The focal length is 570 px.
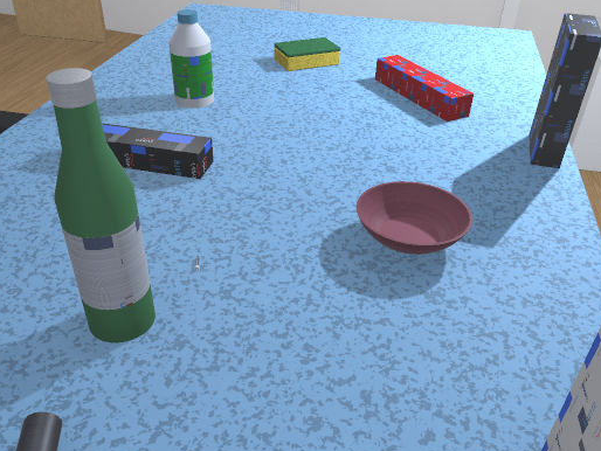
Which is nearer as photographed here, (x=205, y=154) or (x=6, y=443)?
(x=6, y=443)

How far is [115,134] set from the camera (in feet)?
2.454

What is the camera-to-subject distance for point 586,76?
2.321ft

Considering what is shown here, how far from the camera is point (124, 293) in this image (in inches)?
18.59

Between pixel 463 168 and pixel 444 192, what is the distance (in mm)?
134

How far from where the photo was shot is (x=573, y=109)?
73.2 cm

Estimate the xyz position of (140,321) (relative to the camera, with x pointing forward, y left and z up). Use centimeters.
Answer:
(50.0, 14.1, -8.5)

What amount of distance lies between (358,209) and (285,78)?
0.481 metres

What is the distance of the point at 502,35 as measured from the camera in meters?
1.263

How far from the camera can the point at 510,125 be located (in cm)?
88.8

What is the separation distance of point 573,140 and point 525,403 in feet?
7.002

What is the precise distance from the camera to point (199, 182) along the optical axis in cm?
72.6

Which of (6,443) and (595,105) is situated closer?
(6,443)

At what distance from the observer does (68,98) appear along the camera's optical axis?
0.385 metres

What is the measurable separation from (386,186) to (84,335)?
0.364 metres

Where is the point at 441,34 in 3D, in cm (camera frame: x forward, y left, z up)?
(126.0, -30.6, 41.5)

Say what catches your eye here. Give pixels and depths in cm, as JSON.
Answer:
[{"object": "bottle", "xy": [191, 62], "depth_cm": 87.0}, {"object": "sponge", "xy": [306, 54], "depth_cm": 105.0}, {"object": "box", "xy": [159, 151], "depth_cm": 72.2}]

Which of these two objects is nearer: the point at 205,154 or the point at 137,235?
the point at 137,235
